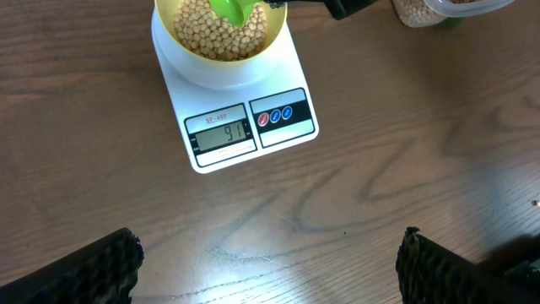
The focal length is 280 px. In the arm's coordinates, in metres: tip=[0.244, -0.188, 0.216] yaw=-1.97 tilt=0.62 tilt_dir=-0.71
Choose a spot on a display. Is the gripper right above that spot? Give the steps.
Display: at (228, 133)
Going straight down, the gripper lands at: (229, 207)
Gap right in the image ≈ -0.004 m
Gap up in the image ≈ 0.081 m
Image right, in the arm's axes = (cos(yaw), sin(yaw)) = (cos(-1.97), sin(-1.97)) = (-0.389, -0.921)
Image up, in the arm's axes = (-sin(yaw), cos(yaw)) = (0.921, -0.389)
Move = gap right * image right + gap up * image up = -0.004 * (-0.389, -0.921) + 0.081 * (0.921, -0.389) = (0.076, -0.028) m
New position = tip + move = (0.244, -0.188) + (0.076, -0.028) = (0.320, -0.216) m
Length of the move = sqrt(0.076^2 + (-0.028)^2) = 0.081 m
Lined up (within 0.02 m)? 0.081 >= 0.02, so no
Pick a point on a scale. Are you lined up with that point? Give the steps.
Scale: at (248, 121)
Going straight down, the gripper lands at: (229, 207)
Gap right in the image ≈ 0.017 m
Gap up in the image ≈ 0.096 m
Image right, in the arm's axes = (cos(yaw), sin(yaw)) = (cos(-1.97), sin(-1.97)) = (-0.389, -0.921)
Image up, in the arm's axes = (-sin(yaw), cos(yaw)) = (0.921, -0.389)
Move = gap right * image right + gap up * image up = 0.017 * (-0.389, -0.921) + 0.096 * (0.921, -0.389) = (0.082, -0.053) m
New position = tip + move = (0.244, -0.188) + (0.082, -0.053) = (0.326, -0.241) m
Length of the move = sqrt(0.082^2 + (-0.053)^2) = 0.098 m
Lined up (within 0.02 m)? 0.098 >= 0.02, so no
